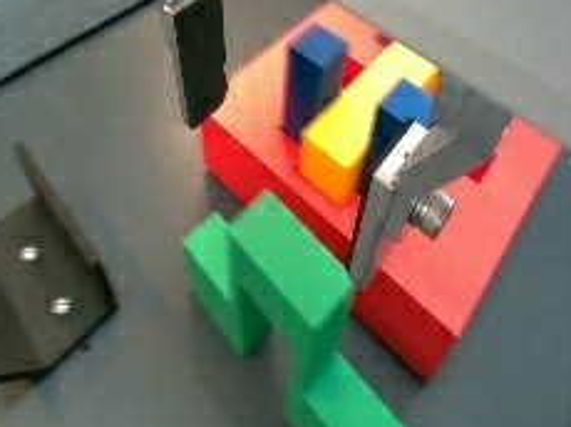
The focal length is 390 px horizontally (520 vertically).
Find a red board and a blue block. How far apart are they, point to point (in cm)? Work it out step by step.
Red board: at (428, 294), depth ~ 23.5 cm
Blue block: at (316, 60), depth ~ 25.1 cm
Gap in the image plane ~ 13.1 cm
Depth gap = 25.1 - 23.5 = 1.6 cm
Total distance = sqrt(gap in the image plane**2 + depth gap**2) = sqrt(13.1**2 + 1.6**2) = 13.2 cm
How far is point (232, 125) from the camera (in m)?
0.30
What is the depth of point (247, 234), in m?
0.20
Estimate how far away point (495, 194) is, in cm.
27.4
